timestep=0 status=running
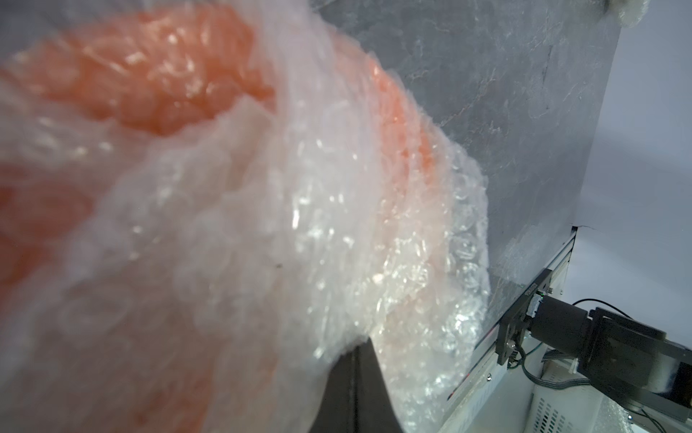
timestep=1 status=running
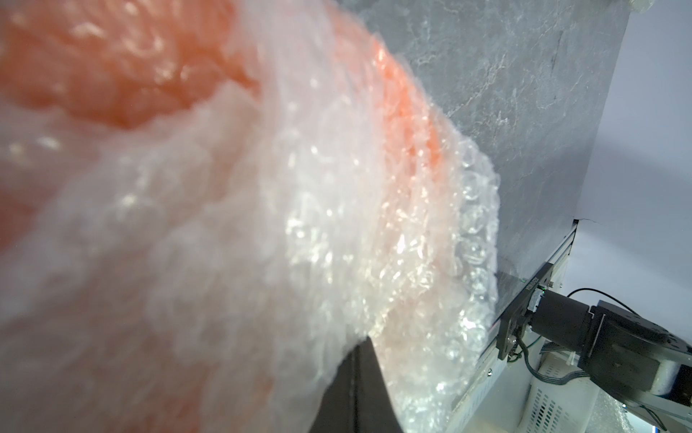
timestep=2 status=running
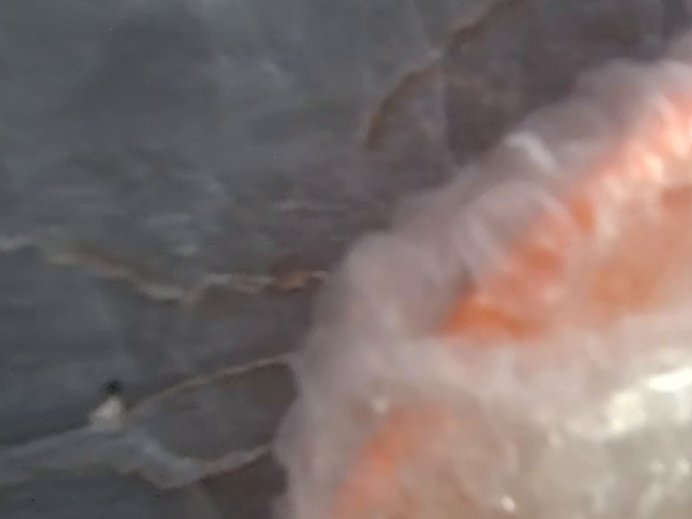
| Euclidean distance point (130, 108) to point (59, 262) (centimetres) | 1.4 |
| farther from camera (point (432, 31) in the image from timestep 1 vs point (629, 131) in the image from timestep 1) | point (629, 131) in the image from timestep 1 |
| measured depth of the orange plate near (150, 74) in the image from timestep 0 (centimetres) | 5.3 |
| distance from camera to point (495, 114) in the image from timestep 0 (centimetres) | 18.6 |
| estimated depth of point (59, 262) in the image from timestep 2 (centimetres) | 6.2 |
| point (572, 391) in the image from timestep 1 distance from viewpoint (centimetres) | 51.6 |
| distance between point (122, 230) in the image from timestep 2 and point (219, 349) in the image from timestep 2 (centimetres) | 1.4 |
